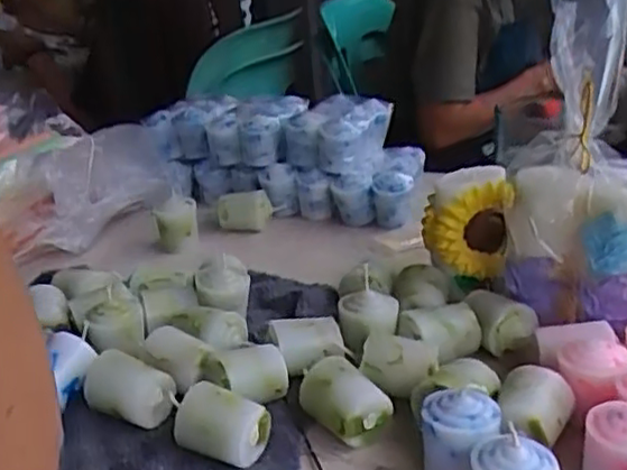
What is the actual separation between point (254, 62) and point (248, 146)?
0.632m

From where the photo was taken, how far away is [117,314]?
1.590ft

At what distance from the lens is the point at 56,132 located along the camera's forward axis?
87.5 cm

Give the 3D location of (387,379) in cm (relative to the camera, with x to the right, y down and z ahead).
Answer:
(4.4, 8.6, 43.9)

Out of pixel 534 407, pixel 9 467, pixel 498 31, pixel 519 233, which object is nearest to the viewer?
pixel 9 467

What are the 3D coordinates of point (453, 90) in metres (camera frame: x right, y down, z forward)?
(0.242, -0.250, 1.306)

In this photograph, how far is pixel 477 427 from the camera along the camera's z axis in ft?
1.177

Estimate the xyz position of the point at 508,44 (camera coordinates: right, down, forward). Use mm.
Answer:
(337, -330, 1314)

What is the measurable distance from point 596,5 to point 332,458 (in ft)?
1.075

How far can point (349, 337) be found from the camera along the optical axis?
0.469m

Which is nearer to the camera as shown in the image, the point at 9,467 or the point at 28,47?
the point at 9,467

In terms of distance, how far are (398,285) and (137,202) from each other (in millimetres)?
290

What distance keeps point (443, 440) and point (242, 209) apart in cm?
38.3

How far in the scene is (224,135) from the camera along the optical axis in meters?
0.723

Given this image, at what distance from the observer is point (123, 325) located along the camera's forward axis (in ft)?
1.582

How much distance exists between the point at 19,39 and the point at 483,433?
4.447ft

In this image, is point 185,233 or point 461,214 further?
point 185,233

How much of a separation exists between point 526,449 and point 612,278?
0.162 meters

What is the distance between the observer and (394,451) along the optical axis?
411mm

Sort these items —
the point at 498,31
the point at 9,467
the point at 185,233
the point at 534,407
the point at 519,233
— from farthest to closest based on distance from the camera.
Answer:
the point at 498,31 → the point at 185,233 → the point at 519,233 → the point at 534,407 → the point at 9,467

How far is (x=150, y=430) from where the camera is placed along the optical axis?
0.426 meters

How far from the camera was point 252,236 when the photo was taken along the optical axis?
0.714m

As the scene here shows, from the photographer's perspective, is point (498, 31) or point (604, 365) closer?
point (604, 365)
